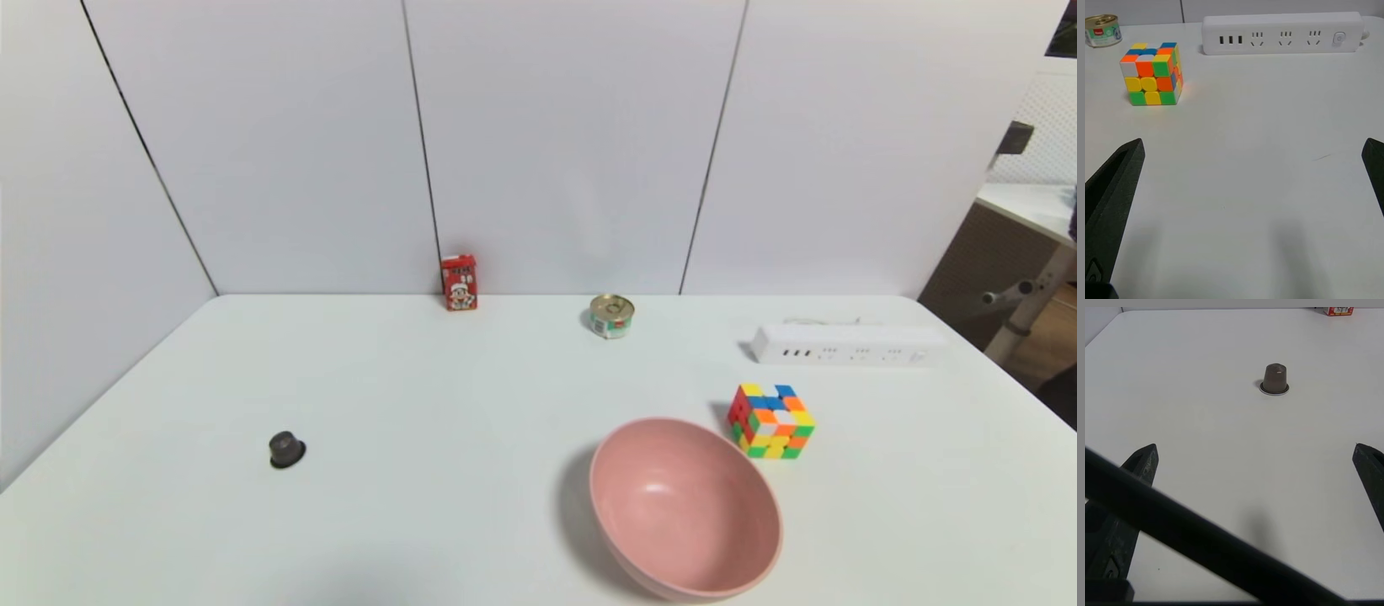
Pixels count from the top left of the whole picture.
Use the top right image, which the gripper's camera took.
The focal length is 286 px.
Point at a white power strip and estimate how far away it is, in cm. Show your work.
Location: (1281, 34)
Opposite edges: (1201, 36), (1365, 31)
Size in pixels = √((1365 − 1201)² + (36 − 31)²) = 164 px
Real size ≈ 24.3 cm
Depth = focal length × real size ÷ size in pixels = 286 × 24.3 ÷ 164 = 42.4 cm
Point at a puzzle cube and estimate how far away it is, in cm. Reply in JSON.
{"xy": [1151, 72], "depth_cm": 32.0}
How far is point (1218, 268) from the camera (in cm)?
19.5
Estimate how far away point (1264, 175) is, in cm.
25.6
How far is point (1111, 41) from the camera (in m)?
0.506
